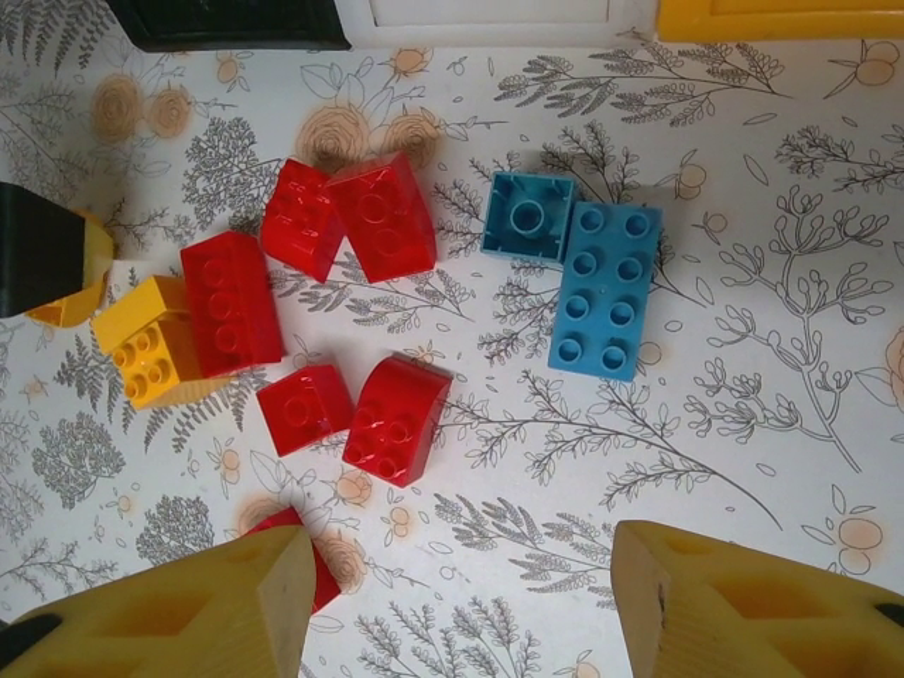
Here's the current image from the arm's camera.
Operator: If the small red plastic brick @ (393, 424) were pushed straight away from the blue brick @ (613, 239), which way would it move from the camera's view, left or right?
Robot: Left.
Operator: When the small red plastic brick @ (393, 424) is spotted after the blue brick @ (613, 239) during a straight side-to-side glance across the photo, toward which side, right or left, is the glance moving?
Robot: Left.
